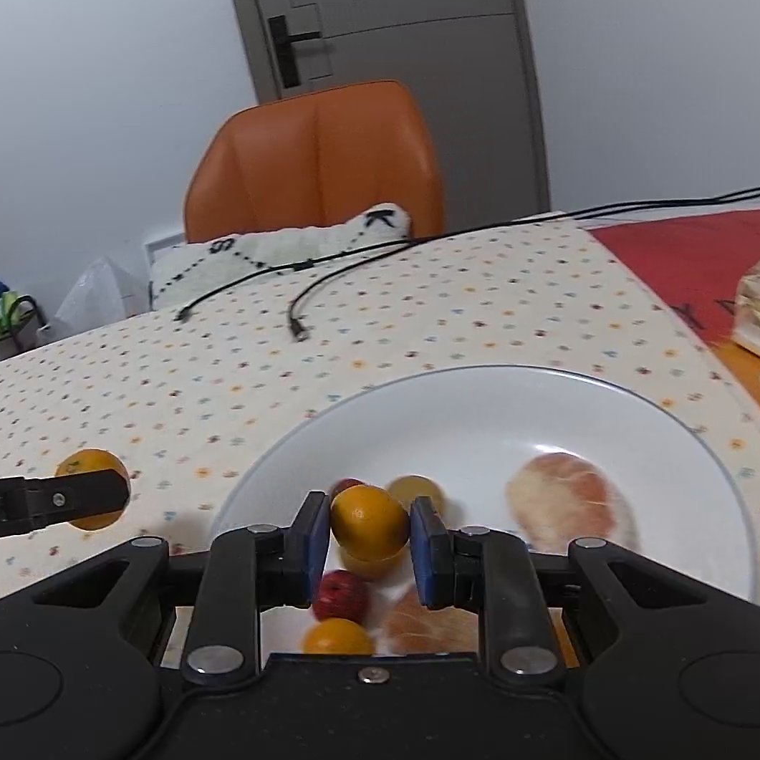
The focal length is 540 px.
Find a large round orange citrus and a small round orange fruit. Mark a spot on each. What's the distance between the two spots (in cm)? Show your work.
Large round orange citrus: at (367, 520), depth ≈ 13.0 cm
Small round orange fruit: at (336, 637), depth ≈ 16.9 cm
Gap in the image plane ≈ 5.5 cm
Depth gap = 16.9 − 13.0 = 3.9 cm
Total distance = √(gap in the image plane² + depth gap²) = √(5.5² + 3.9²) = 6.7 cm
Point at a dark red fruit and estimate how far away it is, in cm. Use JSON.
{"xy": [344, 594], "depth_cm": 18.7}
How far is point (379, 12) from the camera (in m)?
1.357
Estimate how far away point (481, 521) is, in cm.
22.7
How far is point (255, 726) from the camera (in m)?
0.046
